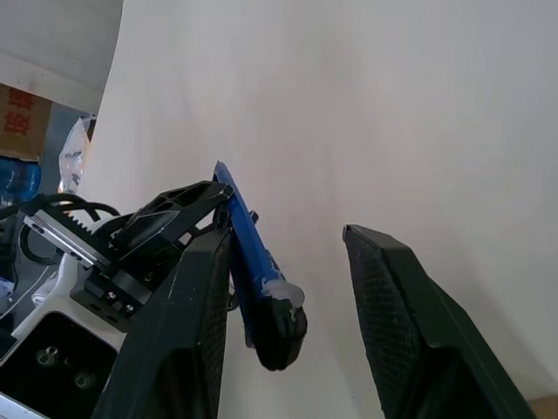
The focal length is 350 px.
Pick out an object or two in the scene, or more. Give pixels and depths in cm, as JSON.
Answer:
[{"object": "blue cutter", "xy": [251, 253], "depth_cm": 9.9}]

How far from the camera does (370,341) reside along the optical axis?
3.29 inches

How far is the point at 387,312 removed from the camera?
72 millimetres

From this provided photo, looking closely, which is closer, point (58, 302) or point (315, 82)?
point (58, 302)

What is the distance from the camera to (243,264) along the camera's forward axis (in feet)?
0.326

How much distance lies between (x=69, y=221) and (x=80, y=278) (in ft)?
0.106

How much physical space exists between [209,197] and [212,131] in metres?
0.207

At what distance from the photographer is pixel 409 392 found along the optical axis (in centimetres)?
6.5

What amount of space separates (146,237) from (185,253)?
8.0 cm

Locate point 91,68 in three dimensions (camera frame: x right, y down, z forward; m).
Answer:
(-0.465, -0.356, 0.870)

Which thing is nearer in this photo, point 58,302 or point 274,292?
point 274,292

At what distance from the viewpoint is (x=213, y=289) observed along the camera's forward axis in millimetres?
69

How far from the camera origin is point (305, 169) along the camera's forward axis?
245mm

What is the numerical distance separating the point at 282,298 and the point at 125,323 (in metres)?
0.122

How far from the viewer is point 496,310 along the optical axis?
0.165 m

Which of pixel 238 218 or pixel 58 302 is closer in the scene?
pixel 238 218

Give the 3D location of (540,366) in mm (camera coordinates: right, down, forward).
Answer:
(120, 71, 152)

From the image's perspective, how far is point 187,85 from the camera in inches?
14.03
